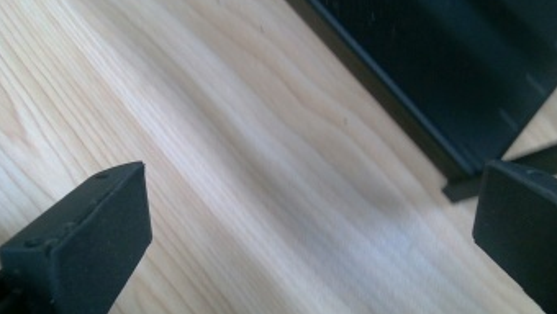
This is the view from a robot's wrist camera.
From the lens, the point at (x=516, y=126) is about 19.6 centimetres away.
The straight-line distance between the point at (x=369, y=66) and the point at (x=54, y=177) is 14.9 centimetres.
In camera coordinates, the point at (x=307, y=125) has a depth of 17.6 centimetres.
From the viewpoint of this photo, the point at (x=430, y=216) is 17.9 centimetres away.
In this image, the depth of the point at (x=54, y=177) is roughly 13.8 centimetres.
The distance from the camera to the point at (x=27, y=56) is 14.9 centimetres.
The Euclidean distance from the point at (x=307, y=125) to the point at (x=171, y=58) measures 7.3 centimetres.
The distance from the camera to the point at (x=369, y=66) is 17.8 centimetres.
